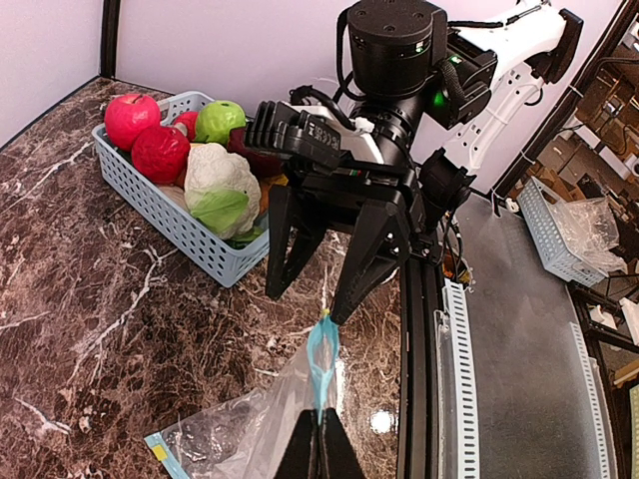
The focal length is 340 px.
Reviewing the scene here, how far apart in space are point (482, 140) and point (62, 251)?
60.0cm

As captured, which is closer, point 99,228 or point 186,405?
point 186,405

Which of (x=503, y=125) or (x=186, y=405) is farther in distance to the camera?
(x=503, y=125)

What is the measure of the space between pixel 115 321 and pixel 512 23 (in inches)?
21.60

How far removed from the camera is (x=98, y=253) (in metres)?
0.369

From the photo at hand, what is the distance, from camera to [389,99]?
0.227 metres

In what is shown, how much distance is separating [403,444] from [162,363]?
0.283 metres

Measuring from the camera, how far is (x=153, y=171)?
0.359 metres

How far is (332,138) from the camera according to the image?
0.593 ft

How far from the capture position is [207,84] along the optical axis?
69.6 centimetres

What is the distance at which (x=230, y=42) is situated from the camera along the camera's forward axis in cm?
62.1

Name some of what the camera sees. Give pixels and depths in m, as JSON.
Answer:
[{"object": "basket", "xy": [165, 212], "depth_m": 0.378}, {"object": "food", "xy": [218, 185], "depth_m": 0.349}]

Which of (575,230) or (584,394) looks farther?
(575,230)

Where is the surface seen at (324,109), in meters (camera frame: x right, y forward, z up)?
(0.007, 0.167, 0.068)

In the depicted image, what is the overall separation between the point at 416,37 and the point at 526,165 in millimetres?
682

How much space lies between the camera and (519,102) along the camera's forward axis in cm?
40.4

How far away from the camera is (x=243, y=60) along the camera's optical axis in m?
0.649

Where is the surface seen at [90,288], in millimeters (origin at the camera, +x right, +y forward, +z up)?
(-255, 338, -55)
